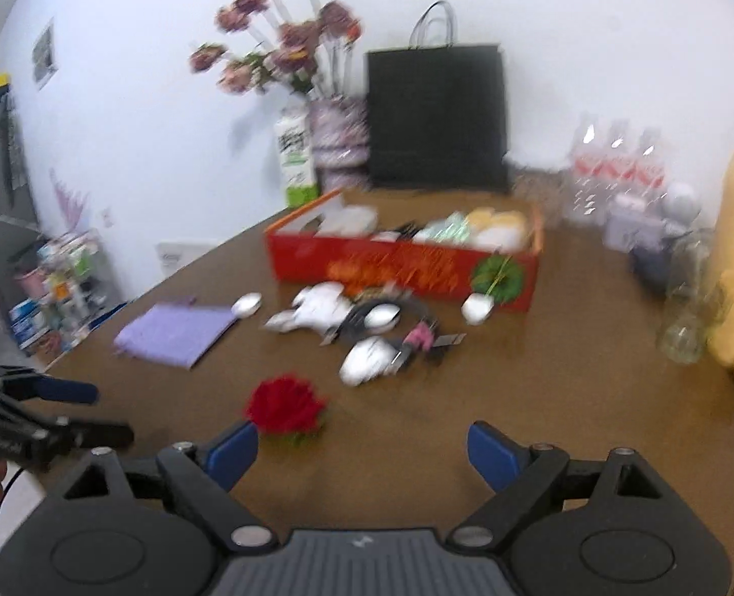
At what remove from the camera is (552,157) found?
632 mm

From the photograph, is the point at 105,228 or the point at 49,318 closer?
the point at 105,228

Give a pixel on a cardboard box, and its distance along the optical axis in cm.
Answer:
[404, 270], 41.4 cm

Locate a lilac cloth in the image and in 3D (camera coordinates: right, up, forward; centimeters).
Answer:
[176,333], at (-22.1, -3.8, 39.8)

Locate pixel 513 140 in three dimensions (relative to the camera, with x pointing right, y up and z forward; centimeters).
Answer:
(28.3, 31.5, 65.4)

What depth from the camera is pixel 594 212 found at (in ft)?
1.98

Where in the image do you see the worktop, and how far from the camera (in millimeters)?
[515, 402], 277 millimeters

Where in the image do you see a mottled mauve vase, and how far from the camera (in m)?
(338,138), 0.689 m

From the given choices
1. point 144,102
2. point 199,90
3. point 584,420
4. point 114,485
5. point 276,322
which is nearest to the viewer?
point 114,485

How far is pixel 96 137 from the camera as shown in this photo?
47.06 inches

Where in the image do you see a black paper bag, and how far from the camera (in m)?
[437, 118], 0.602 m

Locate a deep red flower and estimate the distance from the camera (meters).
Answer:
[285, 409], 0.256 meters

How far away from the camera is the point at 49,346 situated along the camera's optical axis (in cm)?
167.4

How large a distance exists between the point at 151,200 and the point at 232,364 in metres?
1.18

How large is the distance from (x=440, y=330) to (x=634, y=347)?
21.1 cm

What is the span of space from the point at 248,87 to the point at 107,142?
1018mm

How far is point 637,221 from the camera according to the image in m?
0.50

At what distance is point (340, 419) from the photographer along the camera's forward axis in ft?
0.92

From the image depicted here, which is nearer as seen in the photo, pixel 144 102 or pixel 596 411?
pixel 596 411

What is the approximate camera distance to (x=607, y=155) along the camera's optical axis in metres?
0.55

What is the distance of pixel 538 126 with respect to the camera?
24.35 inches

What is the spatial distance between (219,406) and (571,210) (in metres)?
0.66

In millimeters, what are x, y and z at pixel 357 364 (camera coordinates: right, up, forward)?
(-8, -54, 305)
